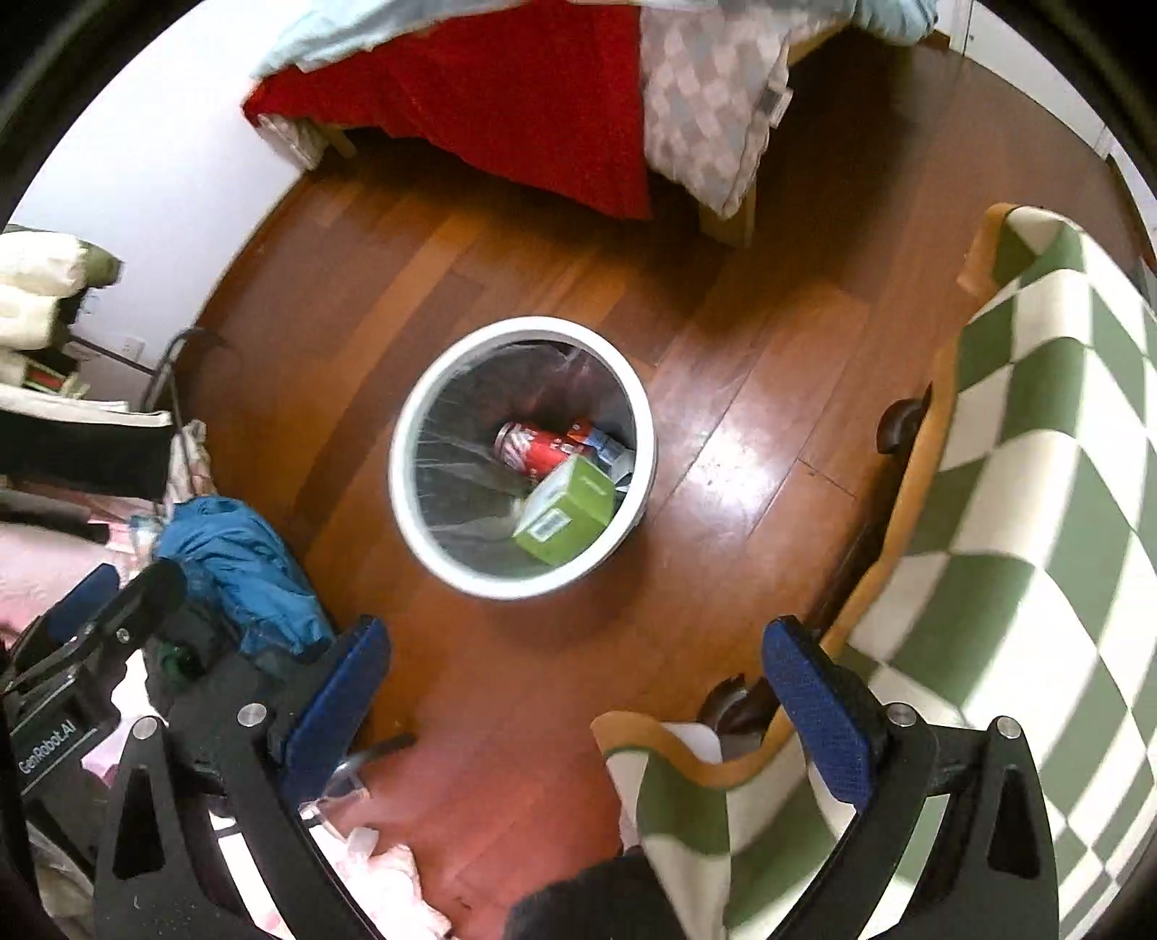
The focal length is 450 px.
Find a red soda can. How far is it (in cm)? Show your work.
Location: (528, 448)
Opposite edges: (530, 478), (551, 432)
Apparent size = √((551 - 530)² + (478 - 432)²) = 51 px
True size ≈ 5.8 cm
Distance from the camera = focal length · true size / apparent size = 450 · 5.8 / 51 = 51.2 cm
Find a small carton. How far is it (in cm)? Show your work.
Location: (568, 510)
Opposite edges: (530, 554), (601, 471)
Apparent size = √((601 - 530)² + (554 - 471)²) = 109 px
True size ≈ 11.0 cm
Distance from the camera = focal length · true size / apparent size = 450 · 11.0 / 109 = 45.4 cm
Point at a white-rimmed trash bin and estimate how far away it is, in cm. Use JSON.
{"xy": [544, 370], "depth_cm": 44.7}
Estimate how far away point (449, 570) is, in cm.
37.5
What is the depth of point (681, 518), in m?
0.596
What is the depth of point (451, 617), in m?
0.656
